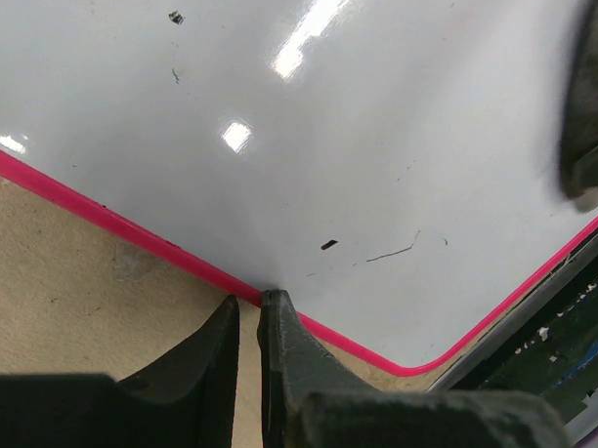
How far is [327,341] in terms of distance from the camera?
177 mm

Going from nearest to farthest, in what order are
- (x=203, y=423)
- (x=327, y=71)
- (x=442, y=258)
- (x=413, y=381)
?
(x=203, y=423) → (x=327, y=71) → (x=442, y=258) → (x=413, y=381)

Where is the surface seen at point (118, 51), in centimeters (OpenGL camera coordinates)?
(-4.1, 4.0, -9.4)

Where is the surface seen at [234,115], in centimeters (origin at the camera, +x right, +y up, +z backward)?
(-1.7, 2.9, -11.1)

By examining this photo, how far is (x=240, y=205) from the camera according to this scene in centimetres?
12.7

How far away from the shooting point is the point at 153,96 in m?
0.10

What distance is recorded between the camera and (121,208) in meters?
0.11

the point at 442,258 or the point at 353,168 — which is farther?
the point at 442,258

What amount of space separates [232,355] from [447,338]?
0.438 ft

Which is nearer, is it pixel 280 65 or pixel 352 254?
pixel 280 65

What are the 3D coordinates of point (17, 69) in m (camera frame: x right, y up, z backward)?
(-0.062, 0.034, -0.088)

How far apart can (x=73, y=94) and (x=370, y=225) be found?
10.0cm

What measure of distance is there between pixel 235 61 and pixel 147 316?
0.285 ft

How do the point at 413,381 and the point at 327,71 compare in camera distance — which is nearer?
the point at 327,71

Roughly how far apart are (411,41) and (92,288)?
11.8cm

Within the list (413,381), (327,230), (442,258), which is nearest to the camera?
(327,230)

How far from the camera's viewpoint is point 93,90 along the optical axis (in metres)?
0.10

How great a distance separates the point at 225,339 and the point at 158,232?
41 mm

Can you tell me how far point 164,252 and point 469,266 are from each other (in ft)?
0.42

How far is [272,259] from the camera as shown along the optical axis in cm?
14.2

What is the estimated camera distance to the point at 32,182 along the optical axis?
3.96 inches

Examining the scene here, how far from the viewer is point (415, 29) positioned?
0.382 feet

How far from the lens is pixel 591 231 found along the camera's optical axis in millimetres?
201
